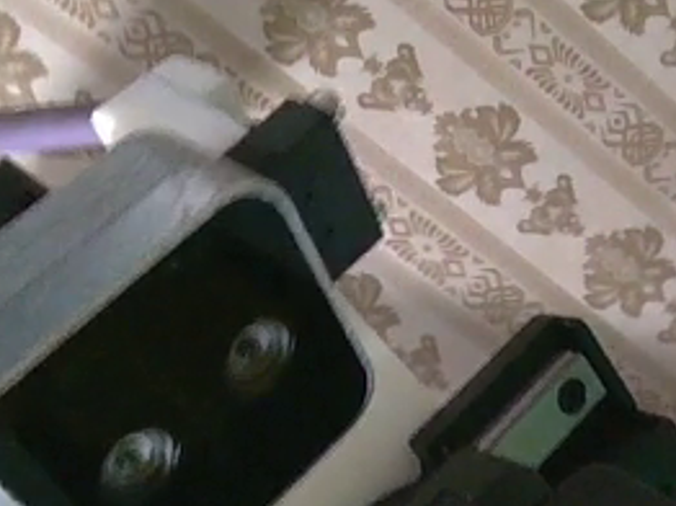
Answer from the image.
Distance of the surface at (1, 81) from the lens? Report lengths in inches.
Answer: Roughly 23.9 in from the viewpoint.
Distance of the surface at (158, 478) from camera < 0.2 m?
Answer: yes
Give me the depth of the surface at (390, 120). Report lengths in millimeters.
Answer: The surface at (390, 120) sits about 631 mm away.
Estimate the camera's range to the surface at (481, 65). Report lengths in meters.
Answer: Somewhere near 0.624 m.
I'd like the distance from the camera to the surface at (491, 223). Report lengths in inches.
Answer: Depth: 25.9 in.
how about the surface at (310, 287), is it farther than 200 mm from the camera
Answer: no
